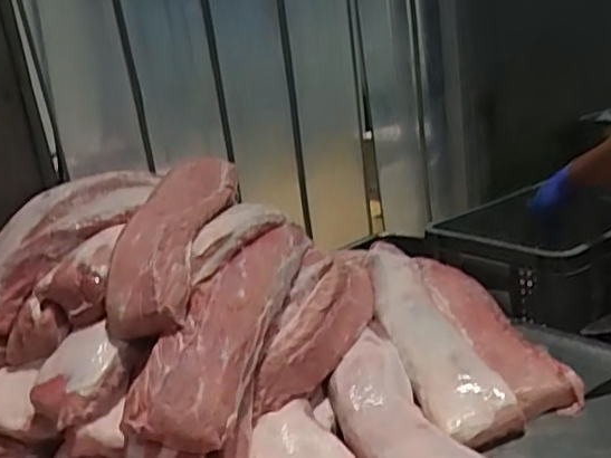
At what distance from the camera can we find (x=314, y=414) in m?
1.017

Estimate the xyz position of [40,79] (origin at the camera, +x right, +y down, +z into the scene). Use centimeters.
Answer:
(-78.9, -44.4, 195.6)

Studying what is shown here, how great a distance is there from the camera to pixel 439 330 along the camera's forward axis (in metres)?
1.104

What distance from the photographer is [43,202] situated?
3.722 feet

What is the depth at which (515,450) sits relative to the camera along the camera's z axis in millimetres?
950

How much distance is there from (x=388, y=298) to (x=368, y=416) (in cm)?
28.5

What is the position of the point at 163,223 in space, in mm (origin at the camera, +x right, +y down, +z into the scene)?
(-211, -7, 979)

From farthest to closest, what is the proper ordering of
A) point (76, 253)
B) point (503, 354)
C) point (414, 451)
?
point (503, 354) > point (76, 253) > point (414, 451)

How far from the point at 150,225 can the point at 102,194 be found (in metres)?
0.178

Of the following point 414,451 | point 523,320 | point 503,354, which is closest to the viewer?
point 414,451

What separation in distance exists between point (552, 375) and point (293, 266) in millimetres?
438

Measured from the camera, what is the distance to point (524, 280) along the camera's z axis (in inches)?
50.59

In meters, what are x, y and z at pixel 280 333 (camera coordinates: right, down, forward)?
(-0.037, 0.158, 1.006)

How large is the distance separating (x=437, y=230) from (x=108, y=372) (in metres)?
0.790

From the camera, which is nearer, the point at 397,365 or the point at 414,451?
the point at 414,451

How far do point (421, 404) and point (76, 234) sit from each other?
0.593 meters

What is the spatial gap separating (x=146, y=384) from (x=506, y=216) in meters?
0.962

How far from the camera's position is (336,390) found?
40.62 inches

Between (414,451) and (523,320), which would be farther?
(523,320)

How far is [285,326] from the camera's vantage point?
1.023 m

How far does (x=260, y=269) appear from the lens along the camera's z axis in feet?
3.361

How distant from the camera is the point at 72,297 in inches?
36.77
